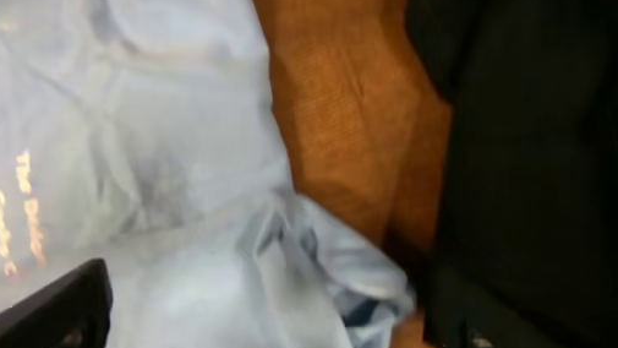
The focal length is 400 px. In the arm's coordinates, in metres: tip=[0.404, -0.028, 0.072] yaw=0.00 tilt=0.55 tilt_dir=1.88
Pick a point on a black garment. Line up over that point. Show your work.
Black garment: at (557, 125)
Spot straight below the gripper: (309, 241)
Gap right in the picture ≈ 0.090 m
Gap up in the picture ≈ 0.043 m
Picture right, in the arm's axes = (cos(yaw), sin(yaw)) = (cos(0.00), sin(0.00)) = (1.000, 0.000)
Picture up, in the arm's axes = (-sin(yaw), cos(yaw)) = (0.000, 1.000)
Move = gap right × picture right + gap up × picture up = 0.090 × (1.000, 0.000) + 0.043 × (0.000, 1.000) = (0.090, 0.043) m
Target = tip + move = (0.404, -0.028) + (0.090, 0.043) = (0.494, 0.015) m
Length of the move = √(0.090² + 0.043²) = 0.100 m
Lined up before the move (within 0.02 m)? 0.100 ≥ 0.02, so no
